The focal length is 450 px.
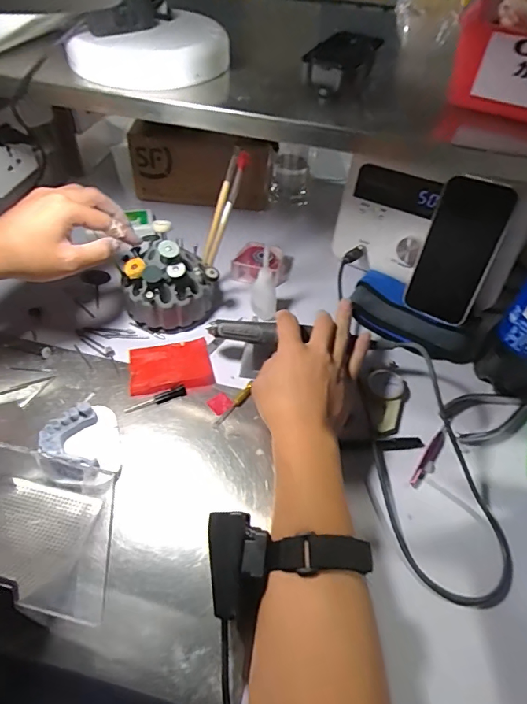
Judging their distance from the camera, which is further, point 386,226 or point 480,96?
point 386,226

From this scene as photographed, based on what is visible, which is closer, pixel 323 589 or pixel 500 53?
pixel 323 589

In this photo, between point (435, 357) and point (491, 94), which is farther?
point (435, 357)

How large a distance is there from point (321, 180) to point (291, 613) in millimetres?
646

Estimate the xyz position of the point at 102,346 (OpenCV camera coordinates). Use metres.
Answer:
(-0.184, -0.006, 0.518)

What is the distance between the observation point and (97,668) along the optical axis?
316mm

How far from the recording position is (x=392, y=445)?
1.455ft

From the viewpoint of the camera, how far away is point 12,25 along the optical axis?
335 millimetres

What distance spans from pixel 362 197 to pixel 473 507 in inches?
14.42

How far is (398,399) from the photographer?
1.556 ft

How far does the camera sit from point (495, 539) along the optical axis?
15.24 inches

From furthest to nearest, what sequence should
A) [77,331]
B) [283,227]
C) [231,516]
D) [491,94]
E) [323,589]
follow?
1. [283,227]
2. [77,331]
3. [491,94]
4. [231,516]
5. [323,589]

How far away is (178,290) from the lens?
0.51 metres

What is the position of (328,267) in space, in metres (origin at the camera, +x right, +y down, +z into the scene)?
(0.089, -0.116, 0.622)

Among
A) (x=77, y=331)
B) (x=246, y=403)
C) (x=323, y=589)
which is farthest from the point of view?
(x=77, y=331)

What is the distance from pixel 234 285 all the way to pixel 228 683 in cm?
42.2

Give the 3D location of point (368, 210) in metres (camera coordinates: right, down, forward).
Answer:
(0.130, -0.174, 0.559)

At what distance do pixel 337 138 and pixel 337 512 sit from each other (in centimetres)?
31.5

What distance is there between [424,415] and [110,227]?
0.37 meters

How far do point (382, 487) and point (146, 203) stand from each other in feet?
1.83

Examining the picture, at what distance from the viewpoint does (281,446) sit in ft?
1.24

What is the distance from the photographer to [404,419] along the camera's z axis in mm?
461

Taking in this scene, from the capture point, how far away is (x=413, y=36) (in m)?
0.63
